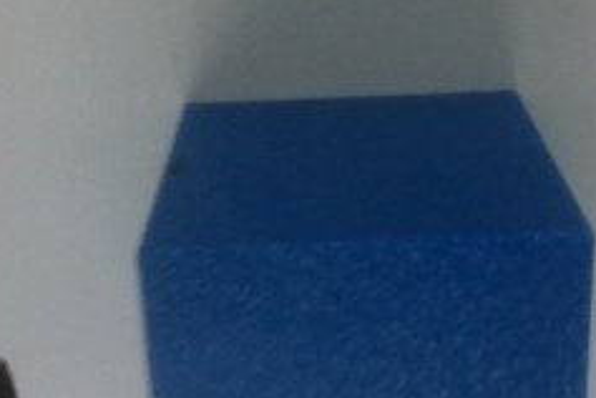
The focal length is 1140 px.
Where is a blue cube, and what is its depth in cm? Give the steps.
Pixel: (368, 248)
Edge pixels: (149, 347), (587, 347)
Apparent size = 587 - 149 = 438 px
Physical size ≈ 4.9 cm
Distance from the camera = focal length × physical size / apparent size = 1140 × 4.9 / 438 = 12.8 cm
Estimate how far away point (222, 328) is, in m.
0.124
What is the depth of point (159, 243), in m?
0.123
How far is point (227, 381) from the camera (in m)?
0.126
